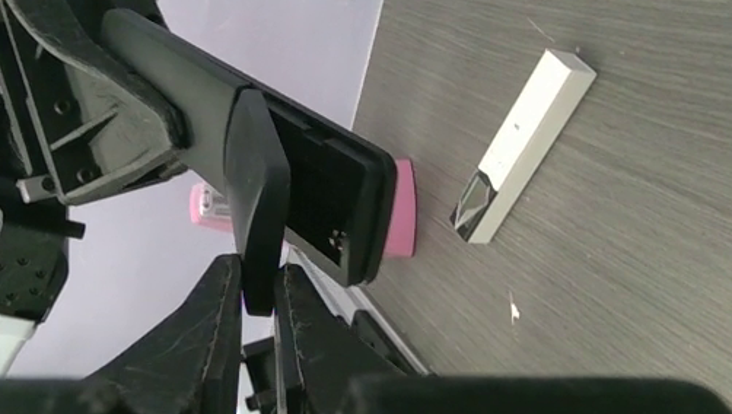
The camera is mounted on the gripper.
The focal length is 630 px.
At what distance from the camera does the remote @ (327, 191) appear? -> About 15.7 cm from the camera.
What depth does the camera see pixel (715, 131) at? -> Maybe 36.1 cm.
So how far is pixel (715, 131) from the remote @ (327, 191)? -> My estimate is 28.3 cm.
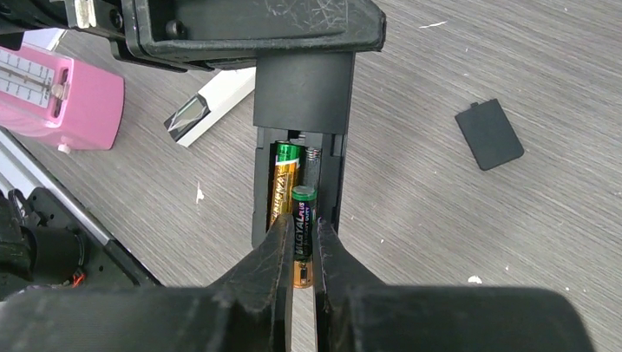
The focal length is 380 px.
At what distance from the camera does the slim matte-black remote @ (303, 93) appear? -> About 14.3 cm from the camera.
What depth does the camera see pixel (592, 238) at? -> Maybe 29.3 cm.
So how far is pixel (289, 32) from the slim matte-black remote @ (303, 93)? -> My estimate is 2.2 cm.
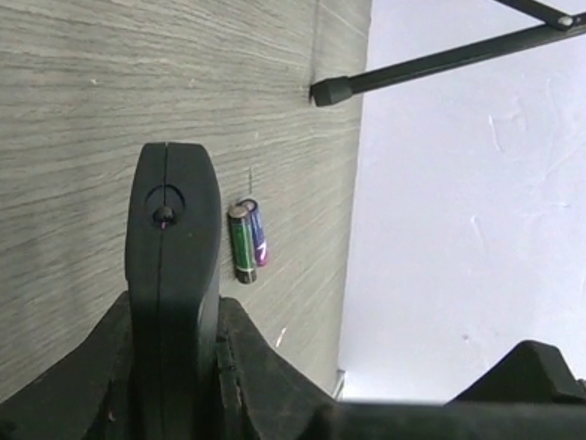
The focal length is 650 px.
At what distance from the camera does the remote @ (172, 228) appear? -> About 9.1 cm from the camera.
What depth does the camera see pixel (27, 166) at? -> Maybe 15.3 cm.
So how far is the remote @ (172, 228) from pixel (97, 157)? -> My estimate is 10.5 cm.
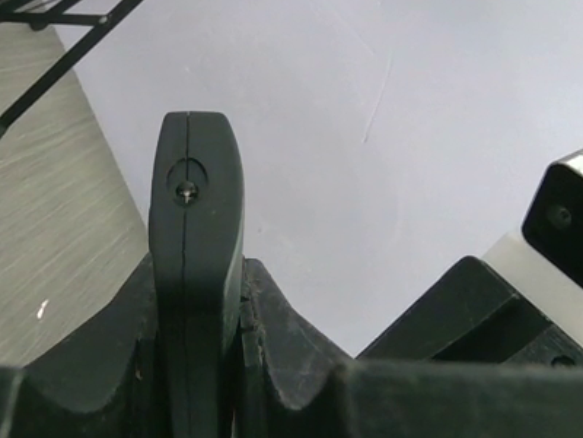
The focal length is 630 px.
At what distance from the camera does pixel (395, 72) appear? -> About 78.4 cm from the camera.
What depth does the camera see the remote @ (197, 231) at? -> Maybe 9.1 cm.
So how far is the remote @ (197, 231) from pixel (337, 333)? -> My estimate is 82.6 cm.
